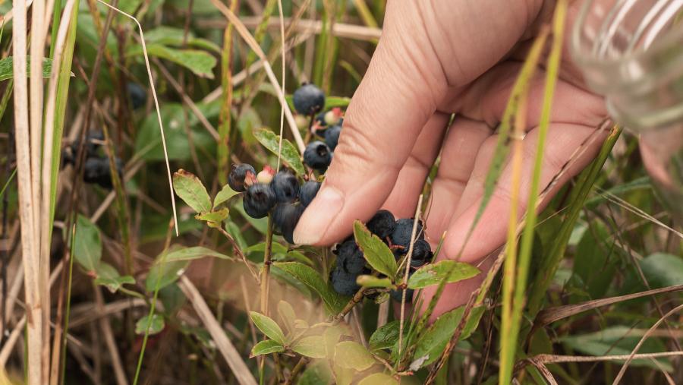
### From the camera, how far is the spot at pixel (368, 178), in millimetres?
The camera is 279 millimetres from the spot at pixel (368, 178).

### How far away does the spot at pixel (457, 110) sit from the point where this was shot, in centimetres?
The spot at pixel (457, 110) sits about 34.8 centimetres away.

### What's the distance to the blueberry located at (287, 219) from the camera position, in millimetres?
About 267 millimetres.

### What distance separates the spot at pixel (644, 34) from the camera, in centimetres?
Roughly 25.9 centimetres.

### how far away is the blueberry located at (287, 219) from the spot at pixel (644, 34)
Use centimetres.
Roughly 10.7 centimetres.

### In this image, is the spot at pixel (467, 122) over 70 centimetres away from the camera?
no

